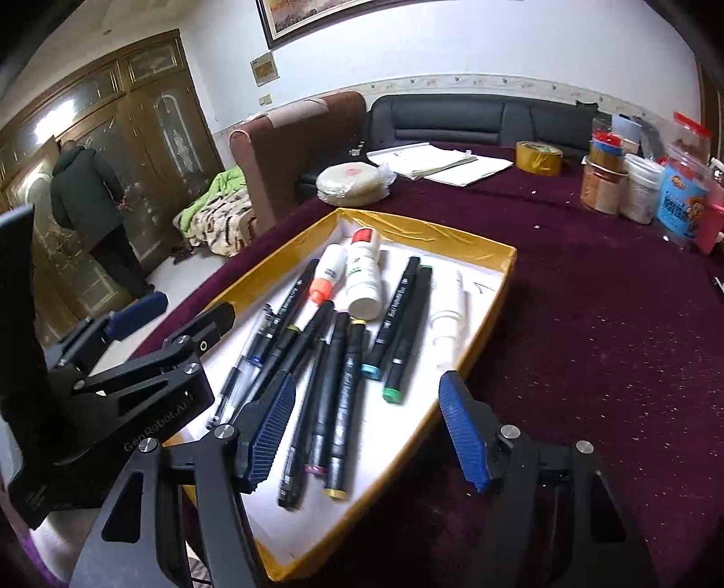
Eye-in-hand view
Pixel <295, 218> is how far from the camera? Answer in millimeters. About 440 mm
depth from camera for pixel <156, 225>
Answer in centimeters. About 225 cm
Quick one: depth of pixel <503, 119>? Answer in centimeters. About 104 cm
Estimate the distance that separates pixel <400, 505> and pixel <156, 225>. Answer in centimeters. About 321 cm
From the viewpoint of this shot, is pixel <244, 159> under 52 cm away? No
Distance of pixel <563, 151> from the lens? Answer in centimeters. About 96 cm
